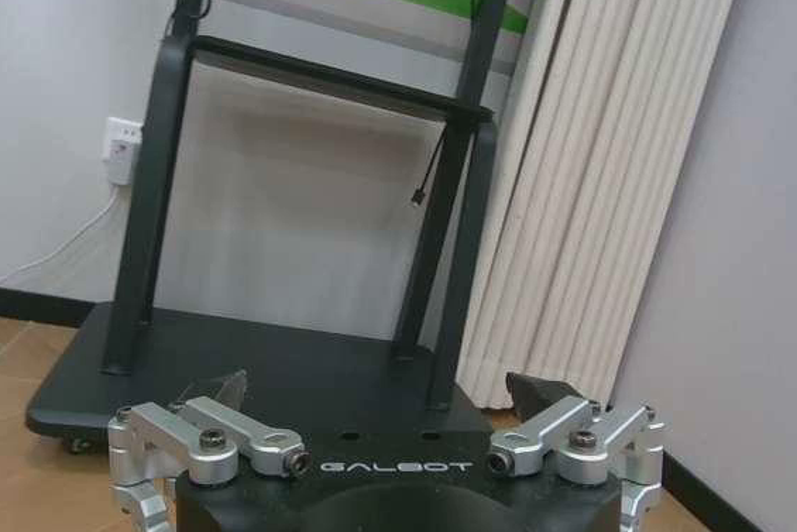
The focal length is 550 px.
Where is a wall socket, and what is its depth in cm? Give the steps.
Location: (123, 136)
Opposite edges: (115, 183), (125, 120)
Span in pixels = sqrt((125 - 115)^2 + (183 - 120)^2) = 64 px
Real span ≈ 12.2 cm
Distance = focal length * real span / span in pixels = 550 * 12.2 / 64 = 104.8 cm
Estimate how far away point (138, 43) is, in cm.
102.4
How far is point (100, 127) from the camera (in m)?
1.050
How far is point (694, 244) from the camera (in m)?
1.069
